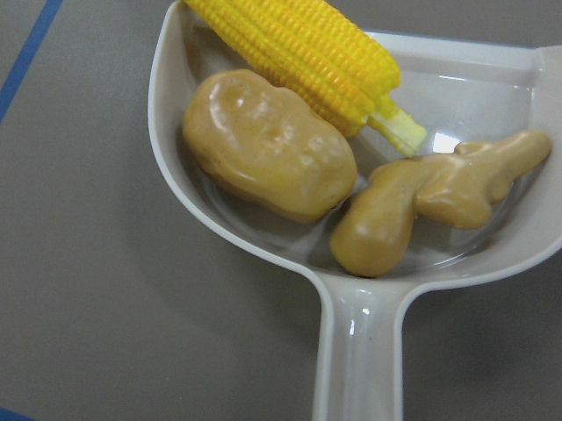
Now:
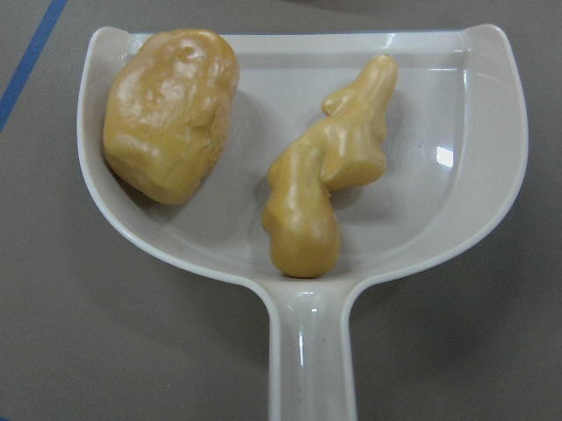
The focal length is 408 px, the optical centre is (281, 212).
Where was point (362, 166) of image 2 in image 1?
moved
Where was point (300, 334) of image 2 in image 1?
moved
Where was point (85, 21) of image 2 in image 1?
[86, 11]
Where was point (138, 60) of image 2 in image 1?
moved
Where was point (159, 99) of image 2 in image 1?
moved
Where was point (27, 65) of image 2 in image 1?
[27, 55]
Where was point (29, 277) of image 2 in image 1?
[29, 268]
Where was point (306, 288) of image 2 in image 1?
moved
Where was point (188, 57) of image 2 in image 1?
moved
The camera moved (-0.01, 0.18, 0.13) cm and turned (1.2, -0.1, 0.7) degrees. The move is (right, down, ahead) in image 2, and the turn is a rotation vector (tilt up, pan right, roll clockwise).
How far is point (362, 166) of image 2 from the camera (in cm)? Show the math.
Same point in image 1: it moved, so can't triangulate
Estimated depth ≈ 20.1 cm
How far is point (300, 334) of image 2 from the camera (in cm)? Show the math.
Same point in image 1: it moved, so can't triangulate
Estimated depth ≈ 15.6 cm
